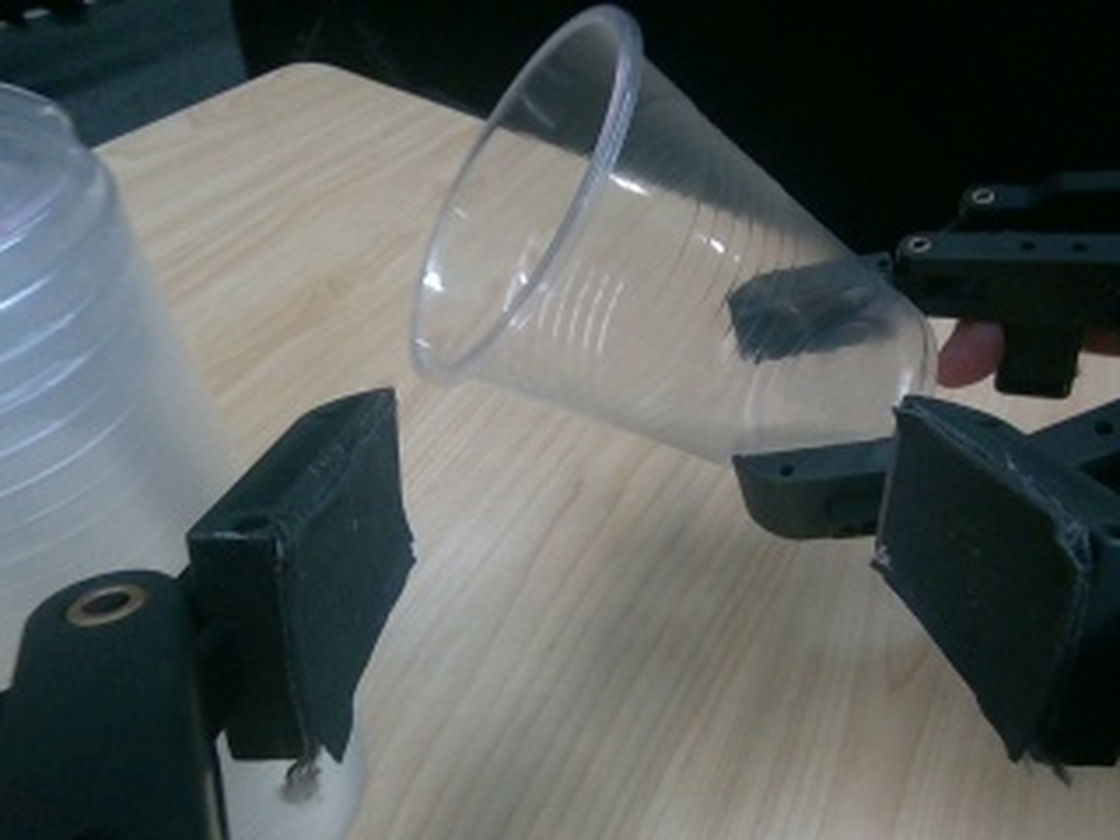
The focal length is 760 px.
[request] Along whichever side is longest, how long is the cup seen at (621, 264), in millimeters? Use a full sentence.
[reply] Along its longest axis, the cup seen at (621, 264) measures 87 mm.
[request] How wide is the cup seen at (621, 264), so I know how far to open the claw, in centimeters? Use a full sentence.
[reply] From the image, the width of the cup seen at (621, 264) is estimated at 5.8 cm.
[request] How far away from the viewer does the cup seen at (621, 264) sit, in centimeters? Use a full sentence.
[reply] The camera sees the cup seen at (621, 264) at a depth of 11.9 cm.
